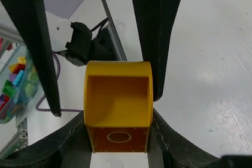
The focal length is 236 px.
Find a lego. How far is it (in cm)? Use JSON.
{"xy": [119, 108], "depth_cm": 12.5}
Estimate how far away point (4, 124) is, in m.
1.09
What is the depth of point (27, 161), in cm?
6.5
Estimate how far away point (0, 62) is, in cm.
137.6
